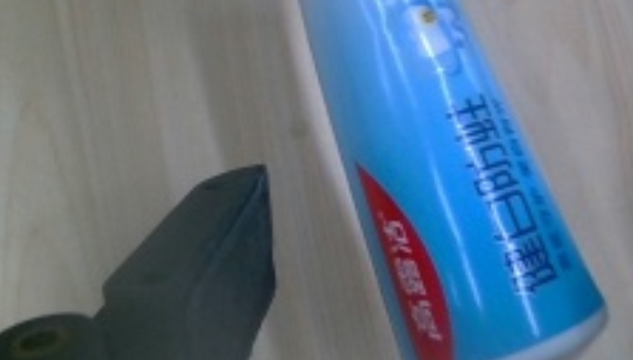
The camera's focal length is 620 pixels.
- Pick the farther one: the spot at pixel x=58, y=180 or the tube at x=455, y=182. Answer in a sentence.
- Of the spot at pixel x=58, y=180 and the tube at x=455, y=182, the one sitting further away is the spot at pixel x=58, y=180.
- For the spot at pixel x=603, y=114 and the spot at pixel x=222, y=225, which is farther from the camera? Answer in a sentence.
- Ranking the spot at pixel x=603, y=114 and the spot at pixel x=222, y=225 by depth, the farther comes out as the spot at pixel x=603, y=114.
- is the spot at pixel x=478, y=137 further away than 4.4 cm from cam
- Yep.
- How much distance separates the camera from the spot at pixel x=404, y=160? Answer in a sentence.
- The depth at the spot at pixel x=404, y=160 is 9.5 cm.
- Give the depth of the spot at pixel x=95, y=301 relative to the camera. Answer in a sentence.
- The z-distance from the camera to the spot at pixel x=95, y=301 is 18.8 cm.
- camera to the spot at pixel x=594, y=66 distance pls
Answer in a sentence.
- The z-distance from the camera to the spot at pixel x=594, y=66 is 21.6 cm.
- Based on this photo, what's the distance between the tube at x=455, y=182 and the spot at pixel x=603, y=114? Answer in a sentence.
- Going straight from the tube at x=455, y=182 to the spot at pixel x=603, y=114 covers 14.8 cm.
